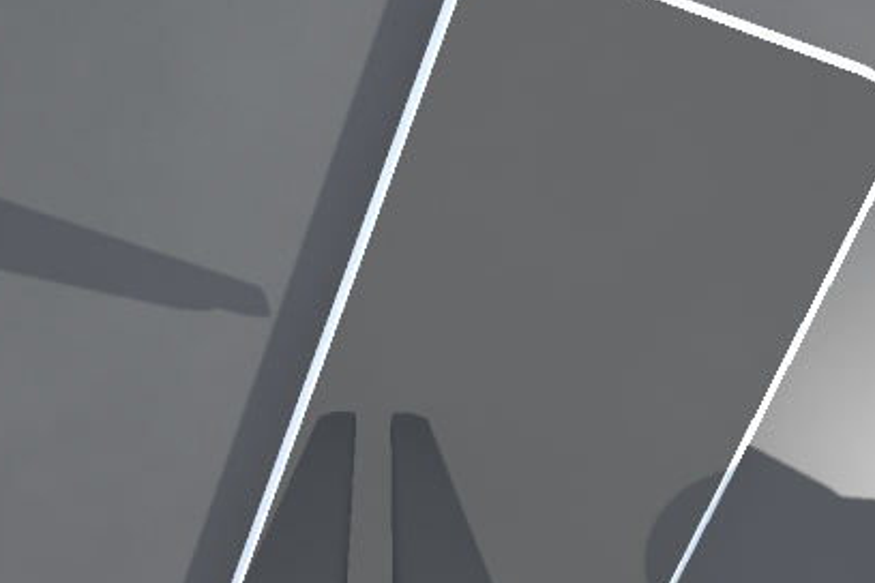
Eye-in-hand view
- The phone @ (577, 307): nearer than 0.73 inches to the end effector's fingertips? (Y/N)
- N
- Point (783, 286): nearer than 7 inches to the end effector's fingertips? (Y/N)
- Y
